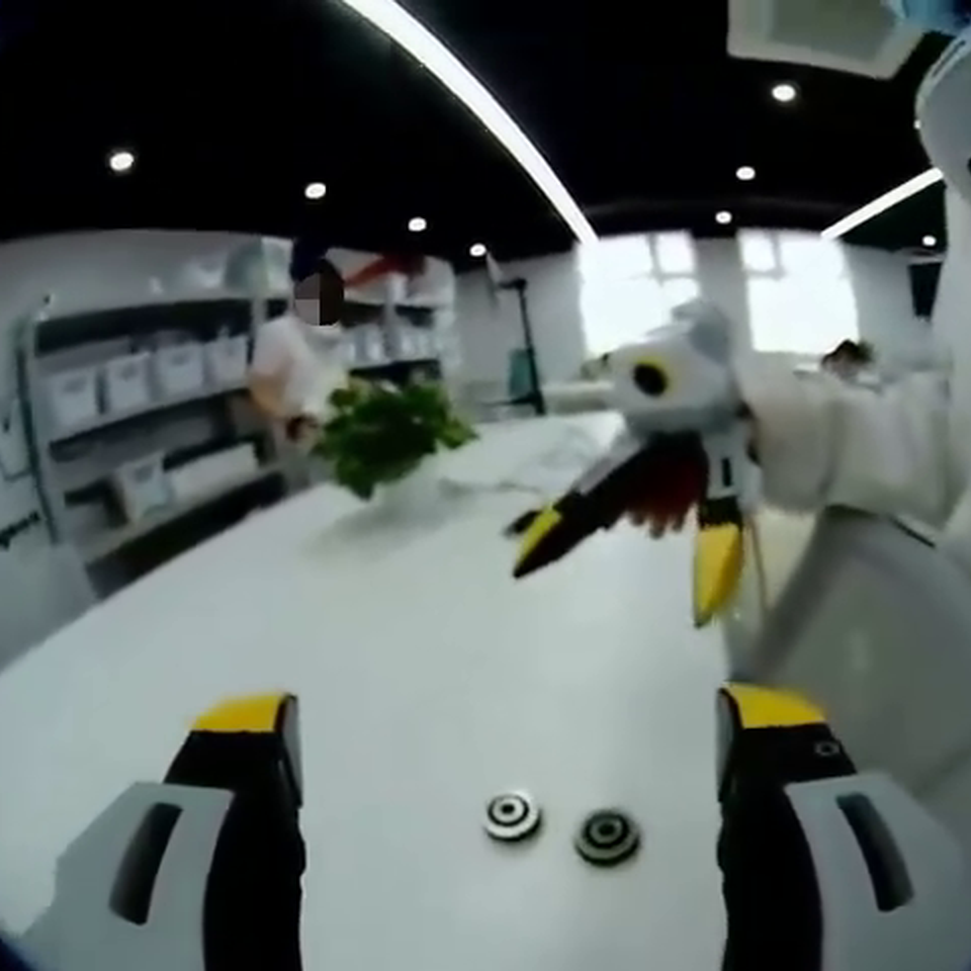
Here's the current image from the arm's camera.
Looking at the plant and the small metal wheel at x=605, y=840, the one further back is the plant.
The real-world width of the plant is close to 28.2cm.
